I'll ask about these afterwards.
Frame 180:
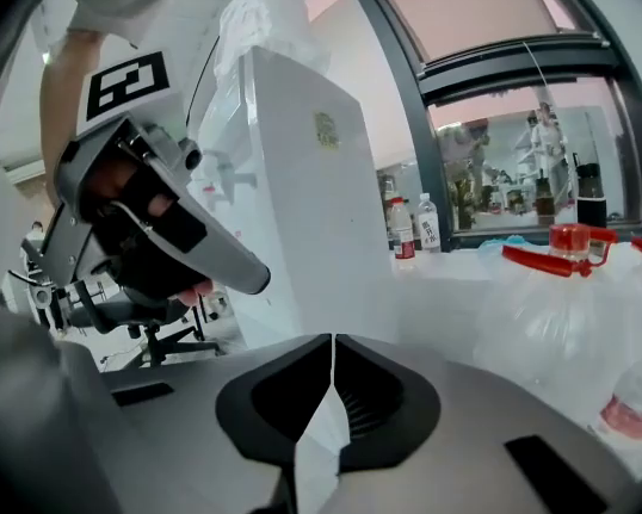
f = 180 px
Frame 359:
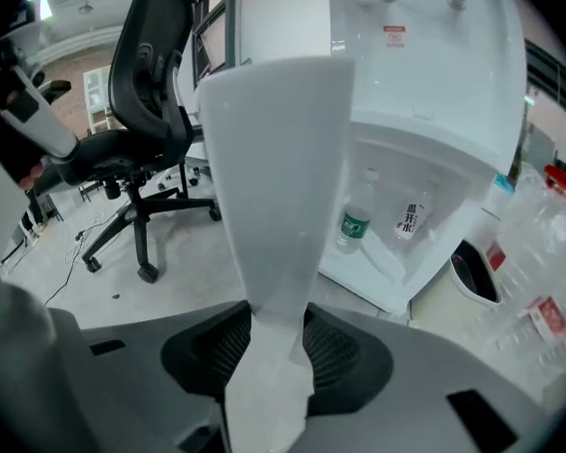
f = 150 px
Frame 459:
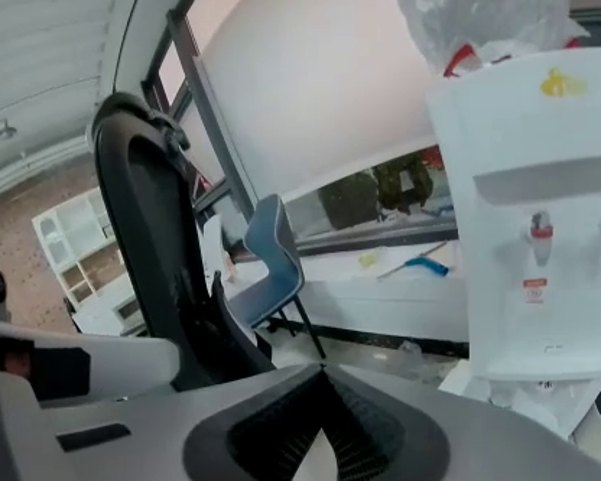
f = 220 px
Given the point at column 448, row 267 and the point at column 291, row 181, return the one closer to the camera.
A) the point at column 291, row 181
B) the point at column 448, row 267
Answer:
B) the point at column 448, row 267
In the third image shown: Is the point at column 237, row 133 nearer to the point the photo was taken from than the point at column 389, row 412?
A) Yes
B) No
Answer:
B) No
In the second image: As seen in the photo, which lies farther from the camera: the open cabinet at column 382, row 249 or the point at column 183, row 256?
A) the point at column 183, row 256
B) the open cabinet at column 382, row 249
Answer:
A) the point at column 183, row 256
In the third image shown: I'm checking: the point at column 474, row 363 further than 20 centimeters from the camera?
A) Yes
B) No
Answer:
A) Yes
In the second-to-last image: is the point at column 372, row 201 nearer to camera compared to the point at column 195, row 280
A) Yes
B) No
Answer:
A) Yes
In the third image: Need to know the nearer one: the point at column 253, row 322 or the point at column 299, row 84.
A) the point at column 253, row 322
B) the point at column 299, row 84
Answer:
A) the point at column 253, row 322
